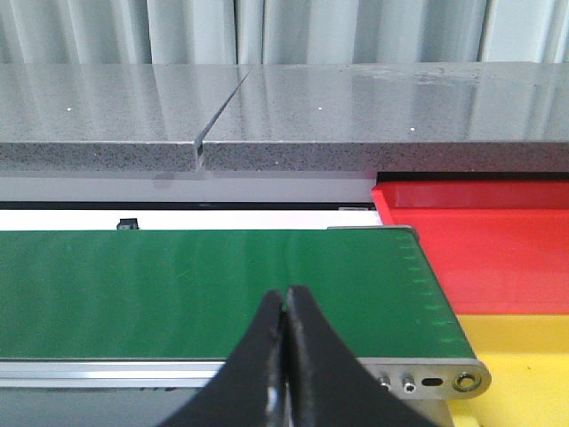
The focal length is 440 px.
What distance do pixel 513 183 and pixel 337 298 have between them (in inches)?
13.99

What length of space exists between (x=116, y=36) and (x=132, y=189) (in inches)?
27.98

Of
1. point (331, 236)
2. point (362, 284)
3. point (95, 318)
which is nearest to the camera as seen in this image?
point (95, 318)

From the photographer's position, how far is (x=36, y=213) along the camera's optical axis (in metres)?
0.580

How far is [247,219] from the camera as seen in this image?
1.818ft

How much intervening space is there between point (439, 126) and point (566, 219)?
18.7cm

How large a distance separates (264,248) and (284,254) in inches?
0.76

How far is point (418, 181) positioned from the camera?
55.1cm

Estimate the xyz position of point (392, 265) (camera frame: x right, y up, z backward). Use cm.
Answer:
(8.4, -4.7, -33.4)

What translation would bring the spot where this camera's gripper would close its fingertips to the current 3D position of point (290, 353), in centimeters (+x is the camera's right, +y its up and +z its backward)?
(-0.1, 0.2, 2.8)

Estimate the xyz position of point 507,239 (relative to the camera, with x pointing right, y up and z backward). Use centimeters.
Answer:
(25.2, -4.1, -49.4)

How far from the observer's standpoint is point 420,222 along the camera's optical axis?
1.743 ft

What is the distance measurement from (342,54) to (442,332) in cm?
95.4

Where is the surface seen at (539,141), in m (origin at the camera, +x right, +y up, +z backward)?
(0.296, 0.070, -0.509)

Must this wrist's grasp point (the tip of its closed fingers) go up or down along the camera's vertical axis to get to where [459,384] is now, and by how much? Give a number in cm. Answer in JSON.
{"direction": "down", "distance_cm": 7.1}

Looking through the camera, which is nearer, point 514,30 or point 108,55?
point 514,30

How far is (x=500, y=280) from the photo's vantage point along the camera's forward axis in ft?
1.392

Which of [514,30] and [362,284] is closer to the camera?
[362,284]

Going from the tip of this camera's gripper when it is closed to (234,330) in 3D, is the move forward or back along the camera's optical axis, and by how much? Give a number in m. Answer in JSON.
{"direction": "forward", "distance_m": 0.157}

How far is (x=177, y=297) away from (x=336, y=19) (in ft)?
3.113

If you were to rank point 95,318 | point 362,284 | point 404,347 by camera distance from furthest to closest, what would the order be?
point 362,284 → point 95,318 → point 404,347

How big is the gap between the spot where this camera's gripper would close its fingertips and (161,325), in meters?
0.187

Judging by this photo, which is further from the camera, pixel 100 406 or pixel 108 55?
pixel 108 55

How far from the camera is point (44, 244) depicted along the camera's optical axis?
37.0cm

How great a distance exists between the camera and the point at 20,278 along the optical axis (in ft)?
1.075

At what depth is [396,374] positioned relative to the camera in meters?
0.249

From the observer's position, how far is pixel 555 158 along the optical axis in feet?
1.690
